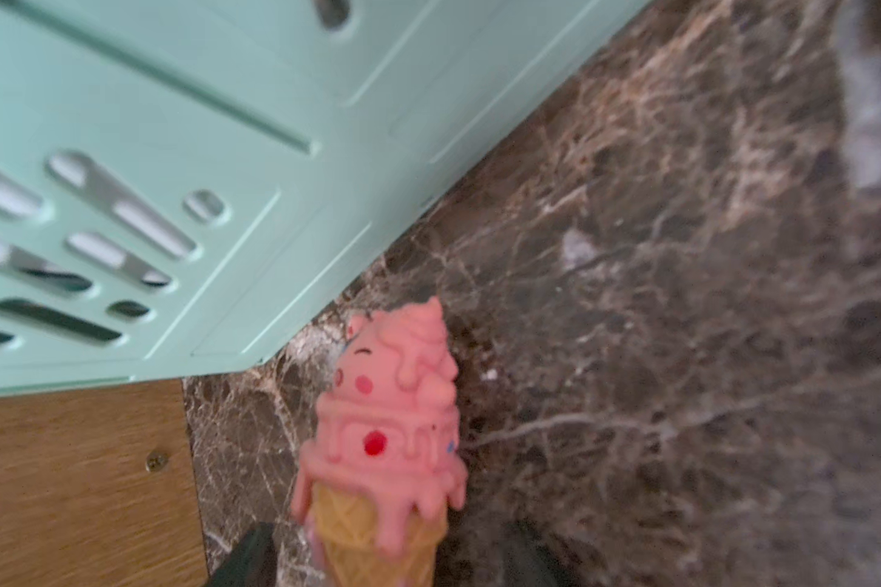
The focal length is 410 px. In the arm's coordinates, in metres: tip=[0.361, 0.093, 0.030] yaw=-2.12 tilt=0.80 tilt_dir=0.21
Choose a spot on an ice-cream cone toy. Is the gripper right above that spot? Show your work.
Ice-cream cone toy: at (375, 454)
Going straight down, the gripper lands at: (389, 546)
Gap right in the picture ~ 0.006 m (measured in the arm's xy plane; from this camera angle, the point appears left of the landing spot)
Gap up in the picture ~ 0.024 m
Picture right, in the arm's axes = (cos(yaw), sin(yaw)) = (cos(-2.12), sin(-2.12)) = (-0.522, -0.853)
Picture up, in the arm's axes = (-sin(yaw), cos(yaw)) = (0.853, -0.522)
Move = gap right * picture right + gap up * picture up = 0.006 * (-0.522, -0.853) + 0.024 * (0.853, -0.522) = (0.017, -0.018) m
Target = tip + move = (0.361, 0.093) + (0.017, -0.018) = (0.378, 0.075) m
Distance to move = sqrt(0.017**2 + (-0.018)**2) = 0.025 m
Lined up (within 0.02 m)? 0.025 >= 0.02, so no
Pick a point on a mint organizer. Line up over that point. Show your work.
Mint organizer: at (91, 170)
Going straight down, the gripper lands at: (389, 546)
Gap right in the picture ~ -0.010 m
Gap up in the picture ~ 0.066 m
Picture right, in the arm's axes = (cos(yaw), sin(yaw)) = (cos(-2.12), sin(-2.12)) = (-0.522, -0.853)
Picture up, in the arm's axes = (-sin(yaw), cos(yaw)) = (0.853, -0.522)
Move = gap right * picture right + gap up * picture up = -0.010 * (-0.522, -0.853) + 0.066 * (0.853, -0.522) = (0.062, -0.026) m
Target = tip + move = (0.361, 0.093) + (0.062, -0.026) = (0.423, 0.067) m
Distance to move = sqrt(0.062**2 + (-0.026)**2) = 0.067 m
Lined up before moving (within 0.02 m)? 0.067 >= 0.02, so no
